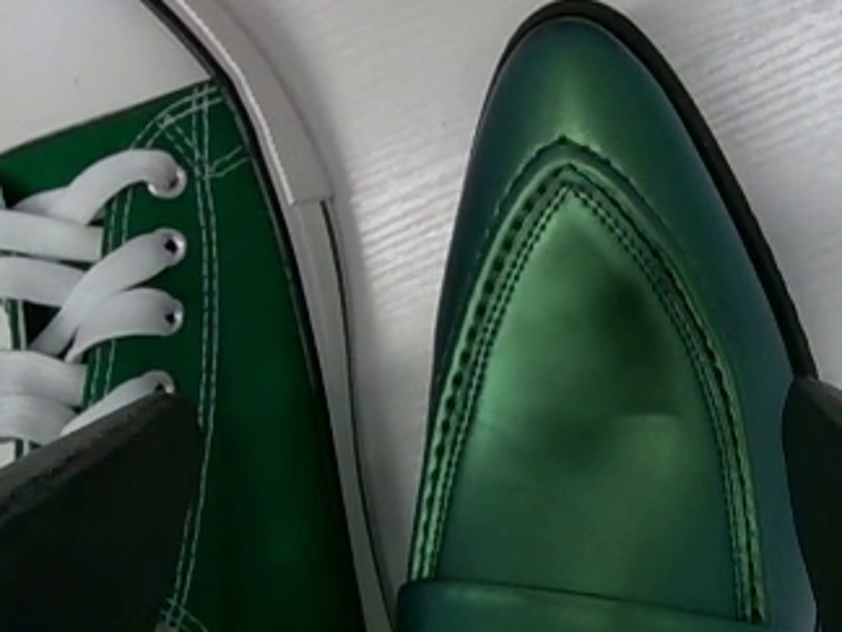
**Question:** Answer left or right: which side of the hand is the teal loafer on in the photo?
**Answer:** Right.

**Question:** In terms of the image's left and right, which way does the teal loafer go to reach the green sneaker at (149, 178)?
**Answer:** Left.

**Question:** Which way in the image, up or down, should the robot move the teal loafer to put it at the green sneaker?
**Answer:** Up.

**Question:** Does the gripper overshoot the green sneaker with its fingertips when it advances 8.3 inches in its pointing direction? Write 1 for yes and 0 for no.
**Answer:** 1

